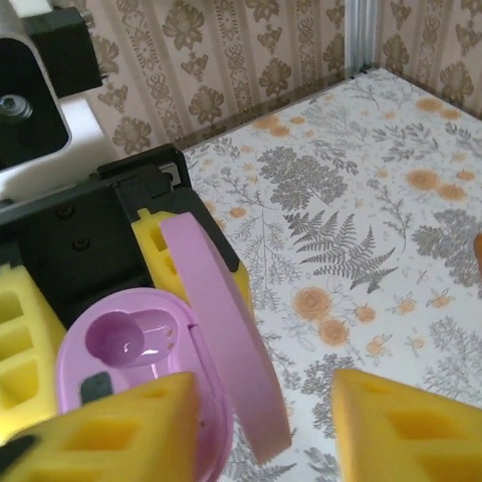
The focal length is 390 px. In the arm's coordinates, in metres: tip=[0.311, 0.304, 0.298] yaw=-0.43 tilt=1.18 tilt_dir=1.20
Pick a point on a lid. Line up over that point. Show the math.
Lid: at (245, 371)
Going straight down, the gripper lands at: (265, 390)
Error right in the picture ≈ -0.001 m
Error up in the picture ≈ -0.005 m (measured in the arm's xy plane; from this camera angle, the point appears above the landing spot)
Picture right, in the arm's axes = (cos(yaw), sin(yaw)) = (cos(-0.43), sin(-0.43)) = (0.909, -0.417)
Picture up, in the arm's axes = (-sin(yaw), cos(yaw)) = (0.417, 0.909)
Move = error right × picture right + error up × picture up = -0.001 × (0.909, -0.417) + (-0.005) × (0.417, 0.909) = (-0.003, -0.004) m
Goal = tip + move = (0.311, 0.304) + (-0.003, -0.004) = (0.308, 0.300) m
Length of the move = √((-0.003)² + (-0.004)²) = 0.005 m
Lined up before the move (within 0.02 m)? 0.005 < 0.02, so yes
